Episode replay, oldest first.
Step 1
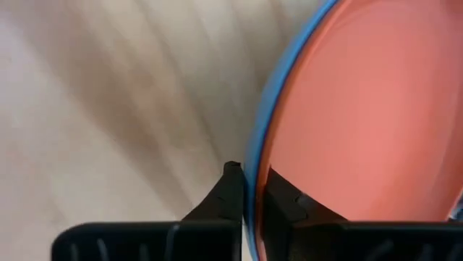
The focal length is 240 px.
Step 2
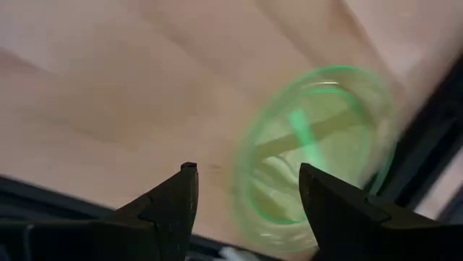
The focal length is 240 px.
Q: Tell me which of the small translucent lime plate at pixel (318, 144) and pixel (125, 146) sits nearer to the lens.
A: Pixel (125, 146)
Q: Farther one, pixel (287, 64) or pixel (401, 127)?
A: Pixel (401, 127)
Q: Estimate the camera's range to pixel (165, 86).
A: Approx. 13.0 cm
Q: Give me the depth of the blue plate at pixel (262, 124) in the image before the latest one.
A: Approx. 8.7 cm
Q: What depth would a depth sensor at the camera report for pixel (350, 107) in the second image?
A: Approx. 18.4 cm
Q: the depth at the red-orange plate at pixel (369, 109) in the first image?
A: Approx. 14.3 cm
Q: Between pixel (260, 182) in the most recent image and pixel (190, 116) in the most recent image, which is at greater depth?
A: Pixel (260, 182) in the most recent image
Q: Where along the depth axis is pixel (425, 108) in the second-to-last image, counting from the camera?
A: Approx. 16.4 cm
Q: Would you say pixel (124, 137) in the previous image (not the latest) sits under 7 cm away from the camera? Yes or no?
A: No
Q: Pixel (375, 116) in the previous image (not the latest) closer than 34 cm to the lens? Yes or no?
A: Yes
